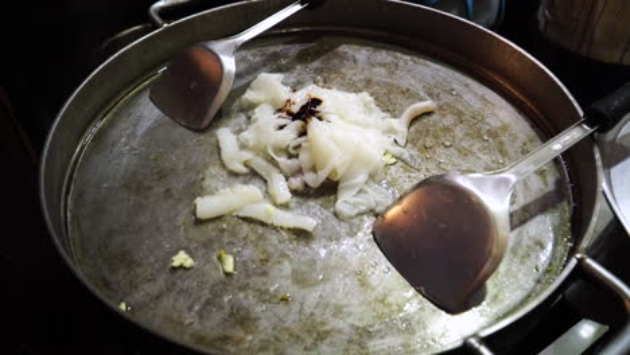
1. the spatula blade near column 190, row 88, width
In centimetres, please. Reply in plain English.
That'd be about 8.0 centimetres.
